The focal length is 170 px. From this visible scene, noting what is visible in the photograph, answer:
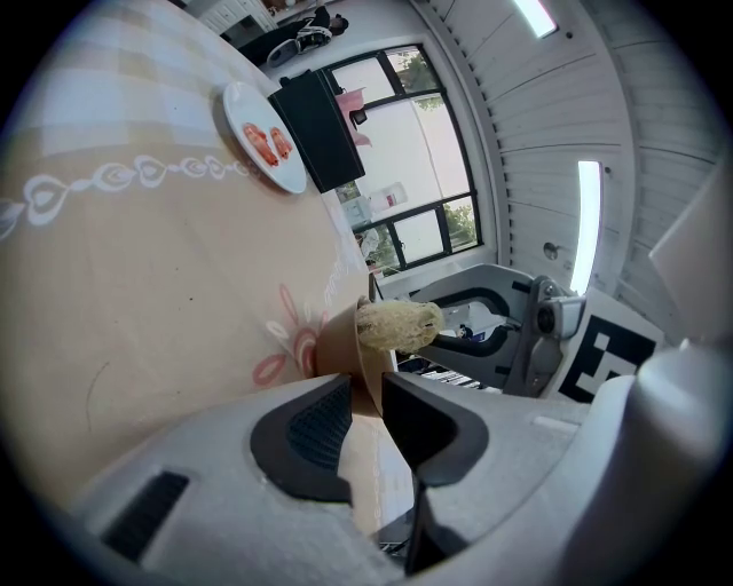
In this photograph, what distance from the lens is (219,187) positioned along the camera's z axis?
0.09 m

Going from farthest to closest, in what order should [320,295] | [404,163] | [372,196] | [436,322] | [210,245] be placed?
[404,163], [372,196], [320,295], [436,322], [210,245]

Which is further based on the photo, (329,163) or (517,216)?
(517,216)

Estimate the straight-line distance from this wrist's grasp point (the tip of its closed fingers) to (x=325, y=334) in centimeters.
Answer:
5.0

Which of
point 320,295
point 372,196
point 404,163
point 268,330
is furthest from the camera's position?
point 404,163

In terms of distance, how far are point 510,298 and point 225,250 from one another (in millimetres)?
204

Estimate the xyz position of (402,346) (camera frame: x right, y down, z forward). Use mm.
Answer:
(27, 44, 125)

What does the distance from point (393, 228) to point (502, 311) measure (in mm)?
2877

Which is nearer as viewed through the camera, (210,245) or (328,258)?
(210,245)

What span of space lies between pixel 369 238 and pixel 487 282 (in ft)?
8.98

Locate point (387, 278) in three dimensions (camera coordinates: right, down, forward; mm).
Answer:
(380, -171, 3057)

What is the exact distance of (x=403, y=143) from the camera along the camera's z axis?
2.13m

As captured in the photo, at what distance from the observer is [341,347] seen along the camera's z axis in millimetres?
114

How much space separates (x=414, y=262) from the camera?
3082 mm

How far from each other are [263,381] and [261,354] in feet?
0.05

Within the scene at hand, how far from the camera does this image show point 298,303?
14.5 centimetres

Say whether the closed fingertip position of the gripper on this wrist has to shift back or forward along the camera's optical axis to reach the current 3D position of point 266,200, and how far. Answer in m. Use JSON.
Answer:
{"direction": "forward", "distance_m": 0.027}

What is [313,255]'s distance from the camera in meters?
0.20

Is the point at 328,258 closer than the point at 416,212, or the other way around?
the point at 328,258

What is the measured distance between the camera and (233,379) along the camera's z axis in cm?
6.6

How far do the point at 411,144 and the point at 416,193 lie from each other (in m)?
0.78

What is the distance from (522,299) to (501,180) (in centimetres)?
312.3

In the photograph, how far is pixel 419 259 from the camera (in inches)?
121.15

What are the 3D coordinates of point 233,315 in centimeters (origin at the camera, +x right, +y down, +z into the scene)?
(-7.2, 1.5, 8.0)

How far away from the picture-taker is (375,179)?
241.3 cm

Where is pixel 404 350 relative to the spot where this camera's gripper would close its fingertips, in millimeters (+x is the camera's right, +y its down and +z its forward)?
(22, -5, 19)

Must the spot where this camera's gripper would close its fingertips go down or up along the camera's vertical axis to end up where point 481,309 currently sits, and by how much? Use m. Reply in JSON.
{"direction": "down", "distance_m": 0.384}
